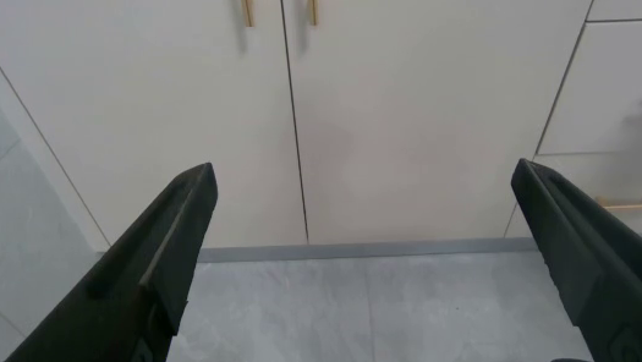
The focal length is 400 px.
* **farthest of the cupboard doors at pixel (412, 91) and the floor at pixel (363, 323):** the floor
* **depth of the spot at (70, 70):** 0.582 m
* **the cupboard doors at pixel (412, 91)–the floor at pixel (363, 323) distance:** 0.498 m
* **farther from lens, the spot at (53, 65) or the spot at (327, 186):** the spot at (327, 186)
